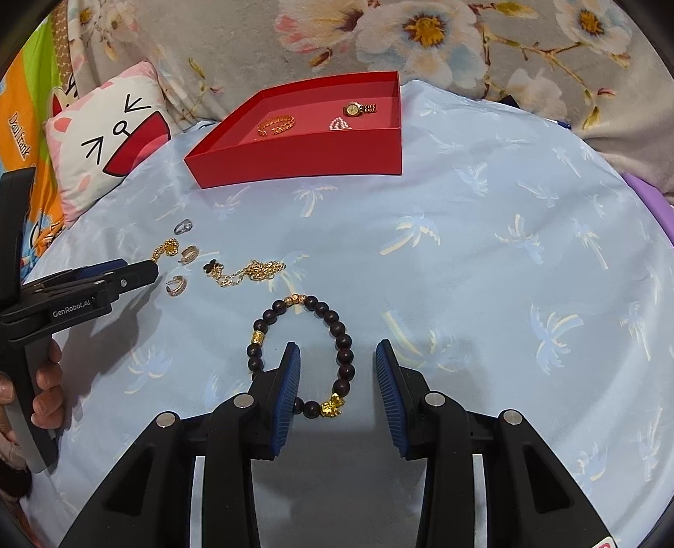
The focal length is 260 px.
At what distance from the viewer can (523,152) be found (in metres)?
0.235

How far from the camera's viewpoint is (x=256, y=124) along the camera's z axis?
0.385 m

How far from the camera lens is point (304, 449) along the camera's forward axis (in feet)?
0.320

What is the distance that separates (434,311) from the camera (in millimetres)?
138

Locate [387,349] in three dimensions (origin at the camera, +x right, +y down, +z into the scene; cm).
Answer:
(2.2, 3.2, 10.9)

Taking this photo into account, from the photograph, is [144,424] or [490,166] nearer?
[144,424]

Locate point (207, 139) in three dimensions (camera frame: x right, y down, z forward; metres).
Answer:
(-0.168, -0.177, 0.283)

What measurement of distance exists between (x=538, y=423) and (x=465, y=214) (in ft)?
0.521

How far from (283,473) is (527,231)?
0.744 ft

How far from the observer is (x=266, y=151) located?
0.235m

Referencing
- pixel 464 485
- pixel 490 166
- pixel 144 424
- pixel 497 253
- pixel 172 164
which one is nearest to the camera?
pixel 464 485

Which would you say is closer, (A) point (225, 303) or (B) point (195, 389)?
(B) point (195, 389)

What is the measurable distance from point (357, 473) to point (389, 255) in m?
0.129

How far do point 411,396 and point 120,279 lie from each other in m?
0.183

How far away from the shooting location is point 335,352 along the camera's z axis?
0.427 ft

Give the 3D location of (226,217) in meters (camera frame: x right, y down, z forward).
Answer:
(-0.104, -0.054, 0.231)

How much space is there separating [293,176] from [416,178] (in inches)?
4.78

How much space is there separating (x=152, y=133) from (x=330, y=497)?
2.291 feet

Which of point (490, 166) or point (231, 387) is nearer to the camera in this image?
point (231, 387)

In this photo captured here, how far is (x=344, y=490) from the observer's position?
0.273 feet

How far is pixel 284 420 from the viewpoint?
8.0 cm

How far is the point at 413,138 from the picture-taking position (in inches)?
11.00

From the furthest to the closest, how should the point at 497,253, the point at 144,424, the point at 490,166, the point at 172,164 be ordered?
the point at 172,164, the point at 490,166, the point at 497,253, the point at 144,424
